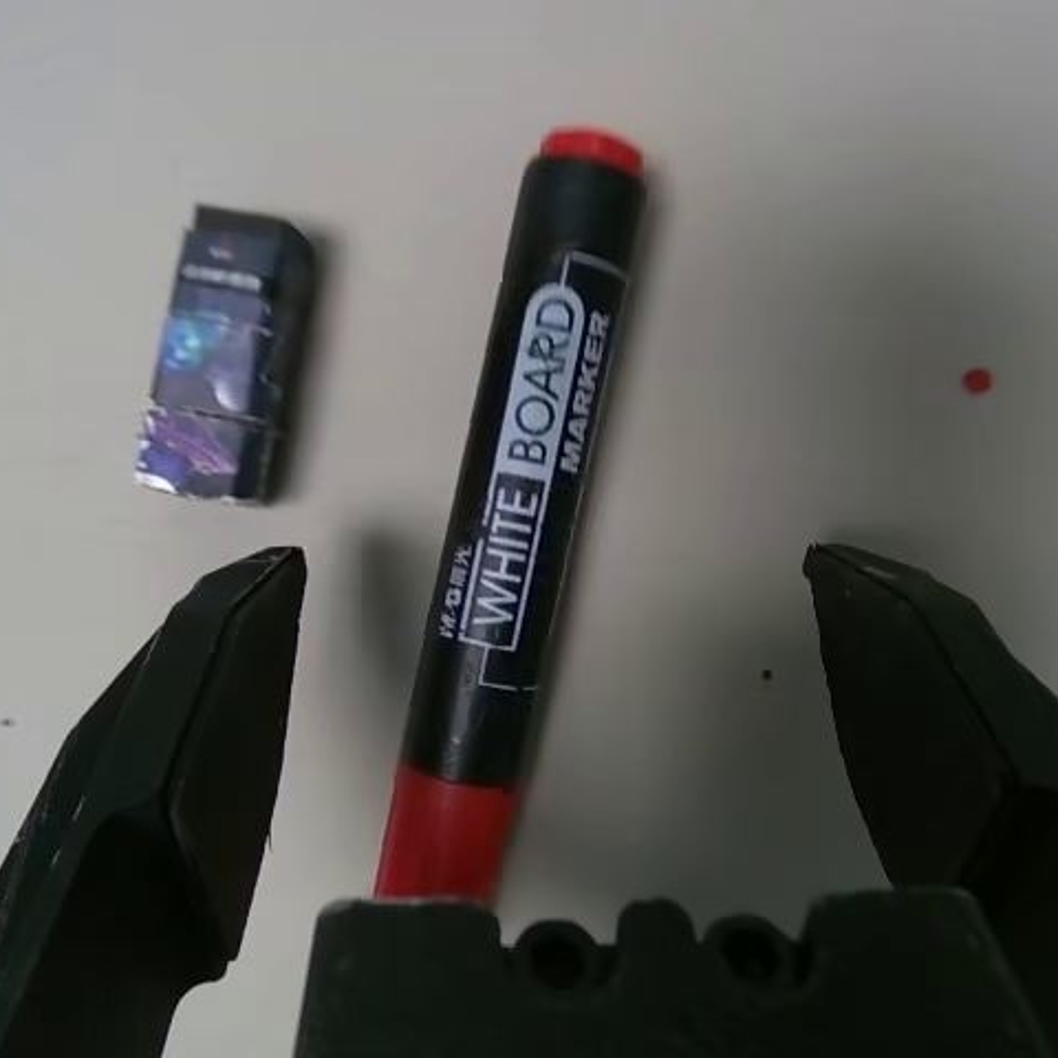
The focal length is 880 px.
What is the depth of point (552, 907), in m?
0.13
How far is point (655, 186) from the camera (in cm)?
13.3
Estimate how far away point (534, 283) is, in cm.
12.1
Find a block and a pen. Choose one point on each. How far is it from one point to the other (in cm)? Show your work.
Block: at (228, 355), depth ≈ 12.5 cm
Pen: at (525, 472), depth ≈ 12.0 cm
Offset across the image ≈ 4.6 cm
Depth offset = 12.5 − 12.0 = 0.5 cm
Total distance = √(offset across the image² + depth offset²) = √(4.6² + 0.5²) = 4.6 cm
